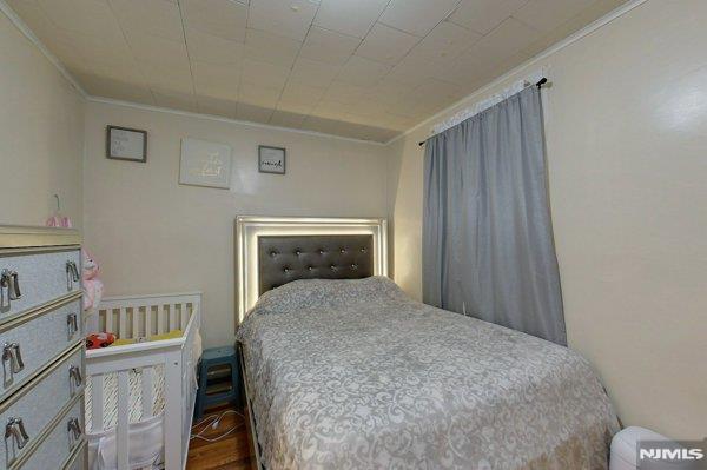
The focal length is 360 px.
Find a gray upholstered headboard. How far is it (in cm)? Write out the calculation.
Pixel: (304, 252)
Endpoints: (236, 263), (387, 239)
Apparent span = sqrt((387 - 236)^2 + (263 - 239)^2) = 153 px
True span: about 147.6 cm
Distance = focal length * true span / apparent span = 360 * 147.6 / 153 = 347.3 cm
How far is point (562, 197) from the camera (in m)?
2.330
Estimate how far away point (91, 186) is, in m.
2.841
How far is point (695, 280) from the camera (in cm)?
182.7
